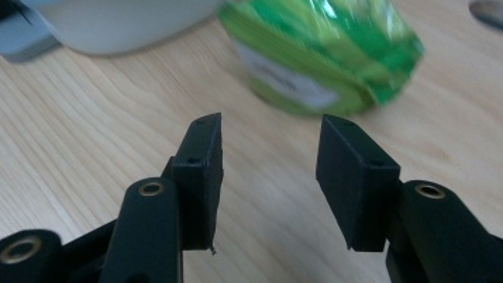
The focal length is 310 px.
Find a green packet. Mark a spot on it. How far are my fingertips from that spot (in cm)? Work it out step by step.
Where the fingertips would meet: at (264, 150), depth ≈ 11.2 cm
Green packet: at (328, 45), depth ≈ 14.5 cm
Ahead = object depth - fingertip depth = 14.5 - 11.2 = 3.3 cm
Right of the fingertips ≈ 3.3 cm
Down from the fingertips ≈ -4.7 cm
Distance = √(ahead² + right² + down²) = √(3.3² + 3.3² + (-4.7)²) = 6.6 cm
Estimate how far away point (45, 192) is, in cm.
15.5
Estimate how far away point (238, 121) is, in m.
0.182
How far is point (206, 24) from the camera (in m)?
0.229
